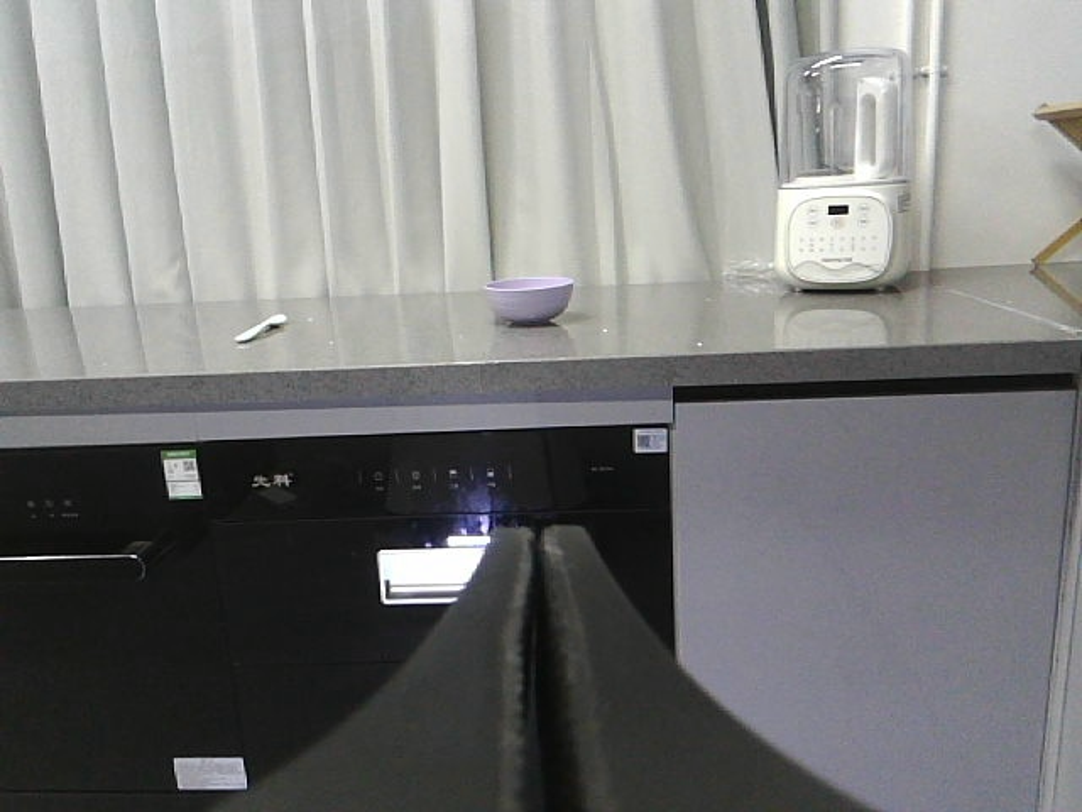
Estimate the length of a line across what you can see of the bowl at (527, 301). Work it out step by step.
Real span ≈ 11.3 cm
Edge pixels: (489, 301), (568, 301)
Span in pixels = 568 - 489 = 79 px
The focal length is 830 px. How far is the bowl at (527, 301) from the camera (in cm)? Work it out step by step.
Distance = focal length · real span / span in pixels = 830 · 11.3 / 79 = 118.7 cm
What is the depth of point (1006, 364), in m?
0.895
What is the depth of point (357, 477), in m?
1.057
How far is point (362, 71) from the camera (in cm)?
156.7
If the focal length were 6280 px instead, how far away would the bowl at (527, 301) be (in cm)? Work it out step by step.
Distance = focal length · real span / span in pixels = 6280 · 11.3 / 79 = 898.3 cm
